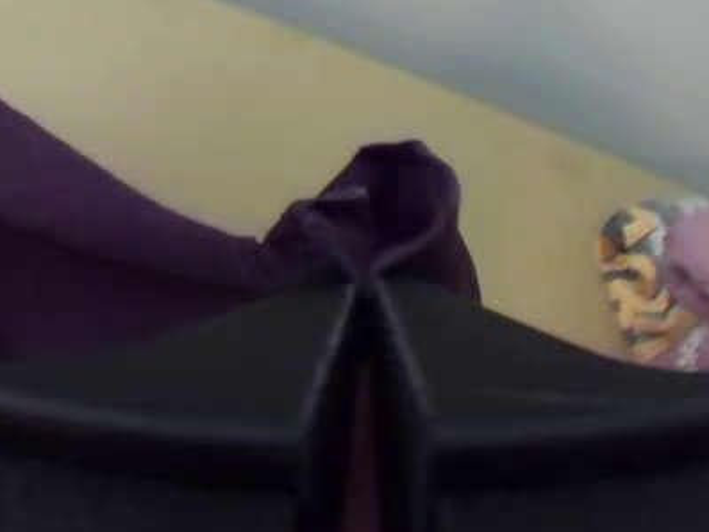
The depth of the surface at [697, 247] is 15 in.
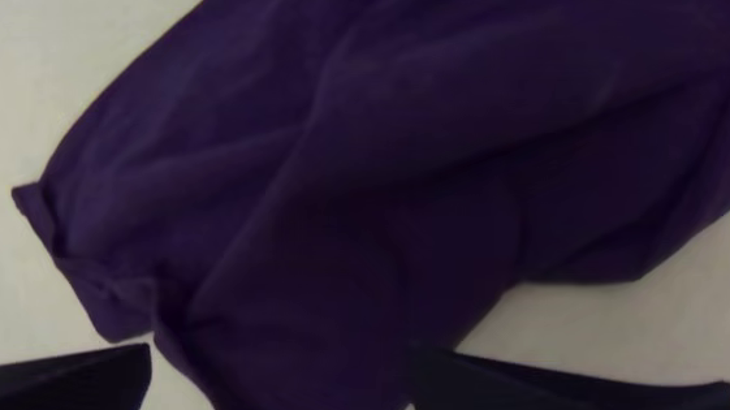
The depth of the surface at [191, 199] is 8 in.
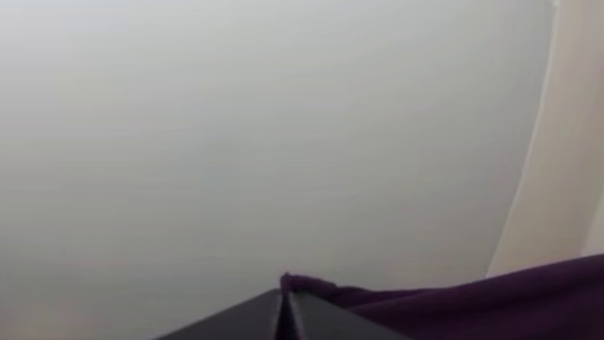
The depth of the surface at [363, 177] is 34 in.
